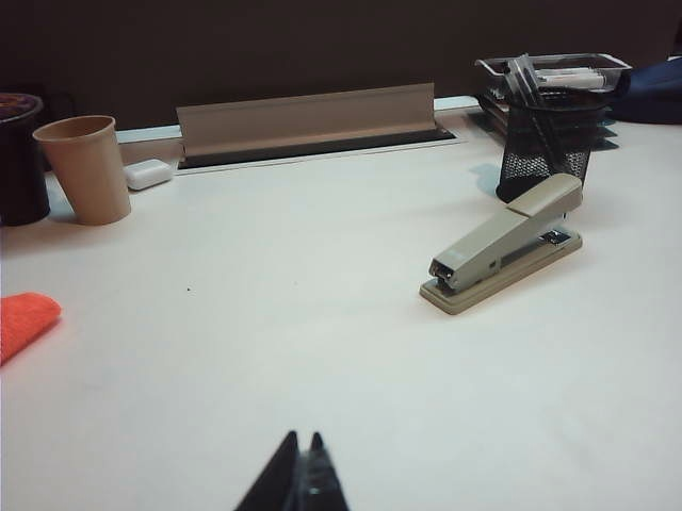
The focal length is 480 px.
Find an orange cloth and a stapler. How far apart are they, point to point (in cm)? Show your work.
Orange cloth: at (27, 313), depth ~ 34.9 cm
Stapler: at (522, 240), depth ~ 36.8 cm
Gap across the image ~ 36.7 cm
Depth gap = 36.8 - 34.9 = 1.9 cm
Straight-line distance = sqrt(gap across the image**2 + depth gap**2) = sqrt(36.7**2 + 1.9**2) = 36.7 cm
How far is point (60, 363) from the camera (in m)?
0.330
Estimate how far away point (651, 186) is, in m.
0.508
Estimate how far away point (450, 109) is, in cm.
79.4
